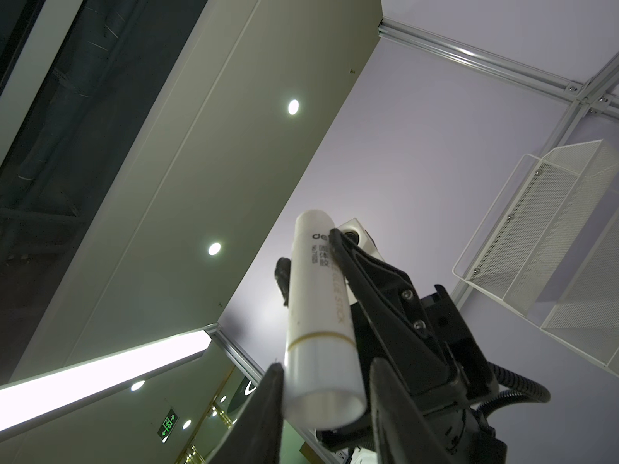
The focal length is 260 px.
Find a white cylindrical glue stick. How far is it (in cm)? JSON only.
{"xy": [323, 385], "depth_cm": 6.8}
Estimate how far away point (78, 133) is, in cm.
146.6
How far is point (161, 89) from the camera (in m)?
1.510
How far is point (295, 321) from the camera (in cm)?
8.6
